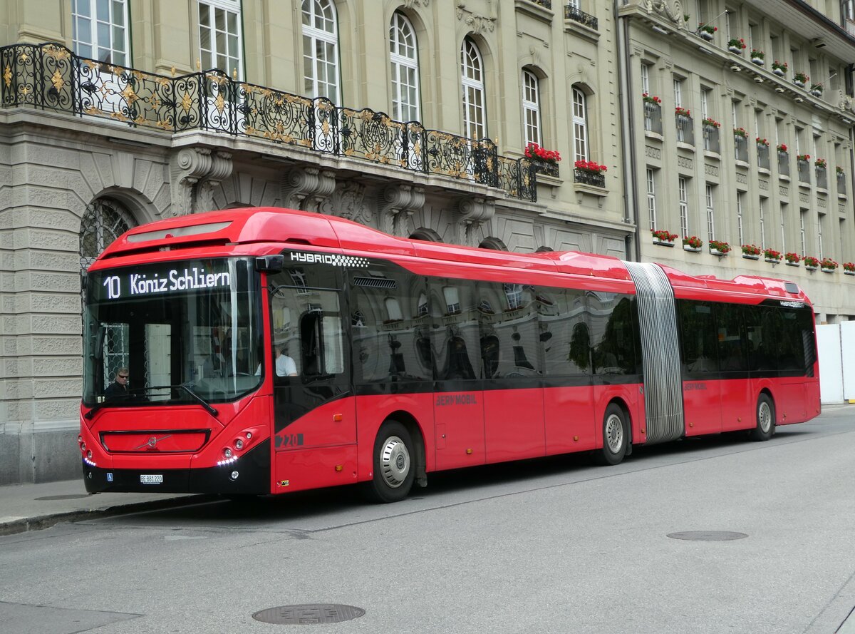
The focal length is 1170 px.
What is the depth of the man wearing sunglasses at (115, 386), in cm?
1225.0
